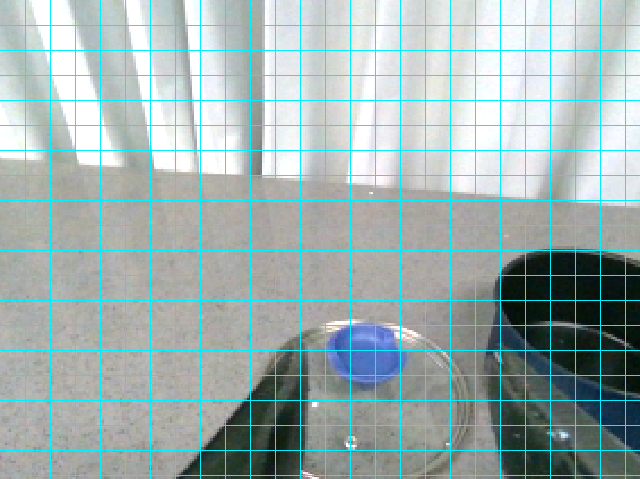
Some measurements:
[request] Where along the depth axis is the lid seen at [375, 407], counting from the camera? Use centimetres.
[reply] approximately 38.8 centimetres
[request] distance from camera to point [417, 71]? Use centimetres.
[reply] approximately 66.3 centimetres
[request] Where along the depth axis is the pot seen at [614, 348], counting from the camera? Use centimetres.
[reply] approximately 43.5 centimetres
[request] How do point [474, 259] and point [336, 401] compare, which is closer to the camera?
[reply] point [336, 401]
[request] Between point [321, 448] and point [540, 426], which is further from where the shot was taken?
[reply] point [321, 448]
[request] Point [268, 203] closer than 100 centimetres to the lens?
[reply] yes
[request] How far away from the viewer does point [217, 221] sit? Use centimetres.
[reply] approximately 66.3 centimetres
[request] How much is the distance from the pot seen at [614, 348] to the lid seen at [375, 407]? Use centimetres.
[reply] approximately 23.0 centimetres
